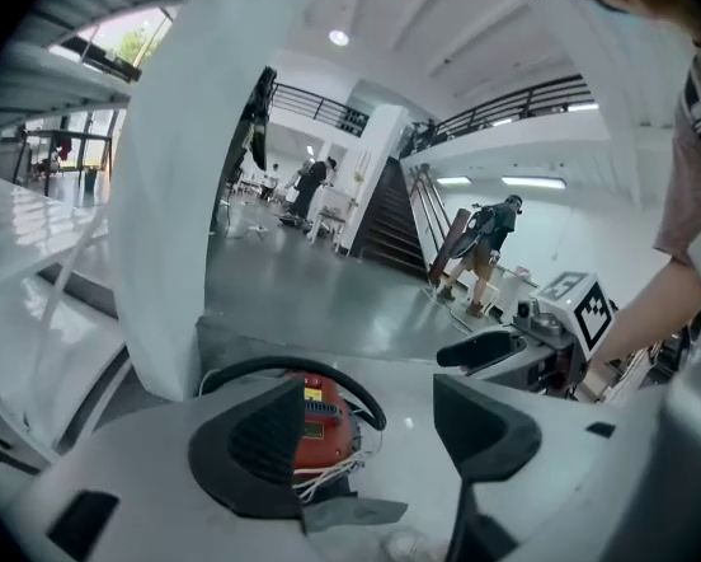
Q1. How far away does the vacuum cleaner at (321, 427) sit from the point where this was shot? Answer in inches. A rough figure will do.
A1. 13 inches

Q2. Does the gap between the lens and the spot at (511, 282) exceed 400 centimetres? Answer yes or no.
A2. no

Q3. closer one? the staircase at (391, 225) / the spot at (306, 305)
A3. the spot at (306, 305)

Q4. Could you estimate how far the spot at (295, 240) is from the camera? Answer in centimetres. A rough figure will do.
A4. 223 centimetres

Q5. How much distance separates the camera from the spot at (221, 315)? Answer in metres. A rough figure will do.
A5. 0.72 metres

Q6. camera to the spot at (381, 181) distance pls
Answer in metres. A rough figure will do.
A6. 2.18 metres

